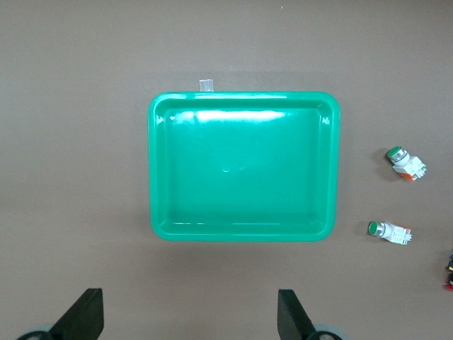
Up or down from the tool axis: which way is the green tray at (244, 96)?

up

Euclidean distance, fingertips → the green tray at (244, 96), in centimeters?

41.4 cm

